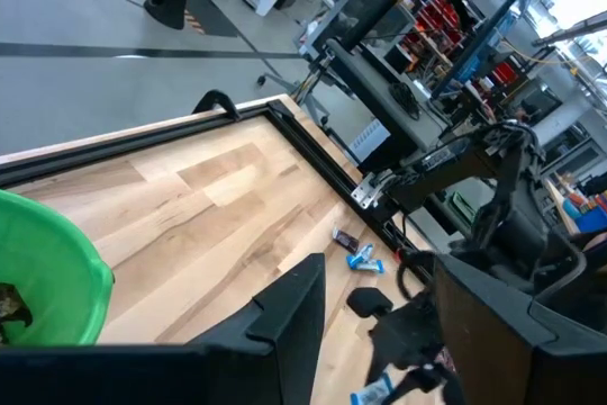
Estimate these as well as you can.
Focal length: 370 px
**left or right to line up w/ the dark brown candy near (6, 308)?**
Left.

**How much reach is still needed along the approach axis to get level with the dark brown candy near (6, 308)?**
Approx. 15.2 cm.

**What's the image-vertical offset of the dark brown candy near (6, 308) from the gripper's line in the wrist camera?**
12.5 cm down.

